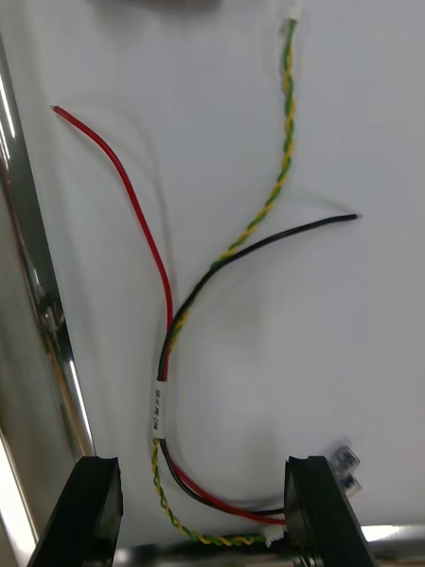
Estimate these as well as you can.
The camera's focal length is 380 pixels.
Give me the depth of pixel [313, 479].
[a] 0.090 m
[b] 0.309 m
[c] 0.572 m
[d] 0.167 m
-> [a] 0.090 m
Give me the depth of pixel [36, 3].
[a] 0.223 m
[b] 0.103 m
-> [b] 0.103 m
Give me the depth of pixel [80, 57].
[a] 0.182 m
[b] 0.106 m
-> [b] 0.106 m
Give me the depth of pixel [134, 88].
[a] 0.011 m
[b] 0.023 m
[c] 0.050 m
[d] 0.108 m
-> [d] 0.108 m
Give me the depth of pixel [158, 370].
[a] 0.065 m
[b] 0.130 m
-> [b] 0.130 m
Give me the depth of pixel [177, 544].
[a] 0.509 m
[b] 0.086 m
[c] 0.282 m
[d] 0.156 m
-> [d] 0.156 m
